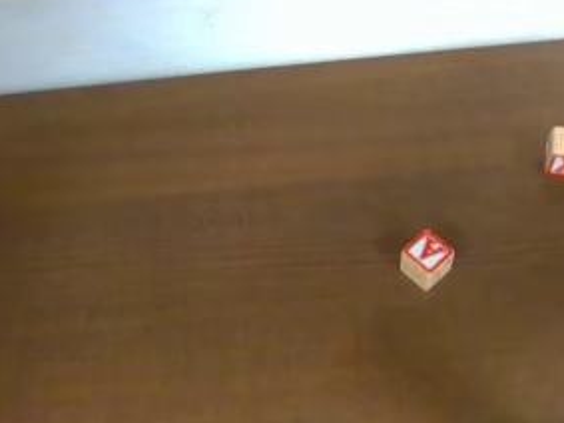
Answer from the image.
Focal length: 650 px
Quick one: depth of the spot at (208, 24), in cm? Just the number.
63.3
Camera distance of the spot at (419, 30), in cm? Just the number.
64.8
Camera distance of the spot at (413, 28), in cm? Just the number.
64.5
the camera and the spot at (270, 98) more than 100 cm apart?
no
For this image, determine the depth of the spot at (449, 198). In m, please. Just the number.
0.567
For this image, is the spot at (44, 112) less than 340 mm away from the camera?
no
